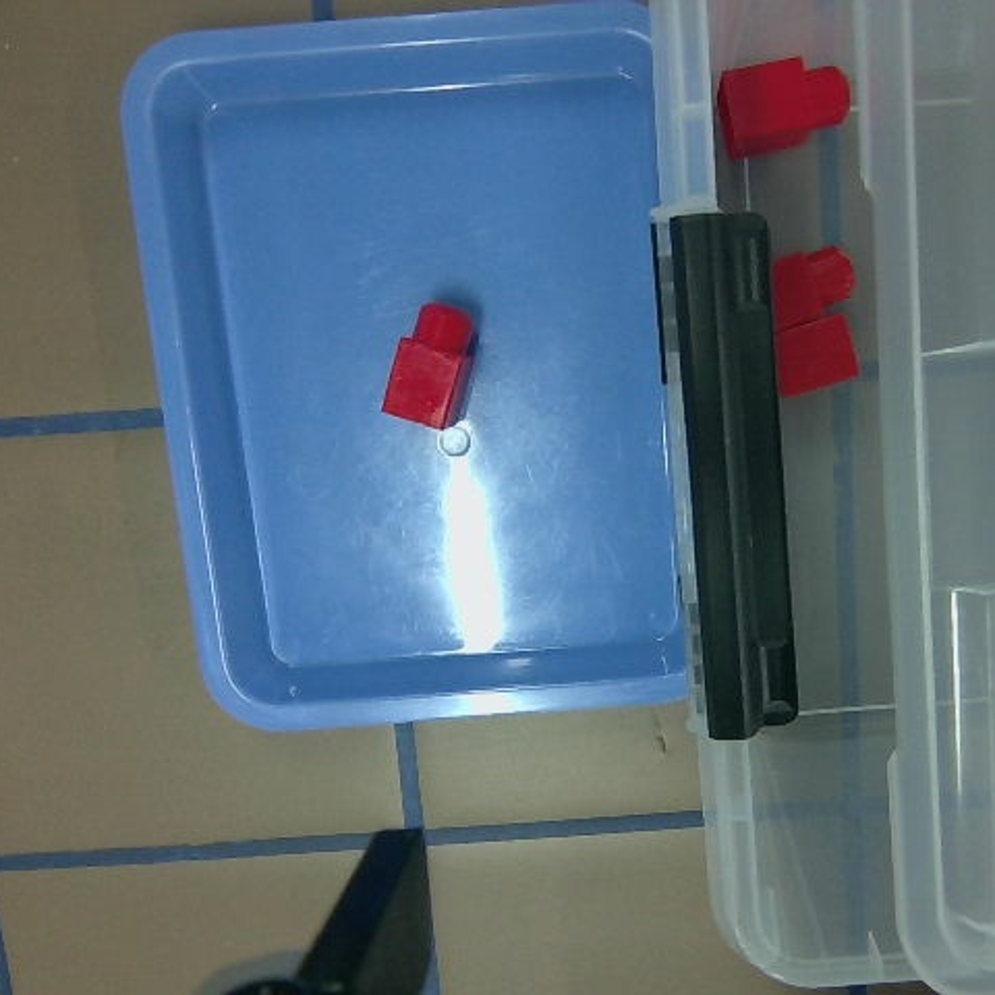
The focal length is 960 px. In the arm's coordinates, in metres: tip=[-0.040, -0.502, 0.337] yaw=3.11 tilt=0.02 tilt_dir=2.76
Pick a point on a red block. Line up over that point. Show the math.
Red block: at (770, 102)
Where the gripper would land: (653, 532)
Gap right in the picture ≈ 0.056 m
Gap up in the picture ≈ 0.201 m
Picture right, in the arm's axes = (cos(yaw), sin(yaw)) = (cos(3.11), sin(3.11)) = (-1.000, 0.032)
Picture up, in the arm's axes = (-sin(yaw), cos(yaw)) = (-0.032, -1.000)
Move = gap right · picture right + gap up · picture up = 0.056 · (-1.000, 0.032) + 0.201 · (-0.032, -1.000) = (-0.062, -0.199) m
New position = tip + move = (-0.040, -0.502) + (-0.062, -0.199) = (-0.102, -0.701) m
Distance to move = √((-0.062)² + (-0.199)²) = 0.208 m
Already lined up (within 0.02 m)? 0.208 ≥ 0.02, so no
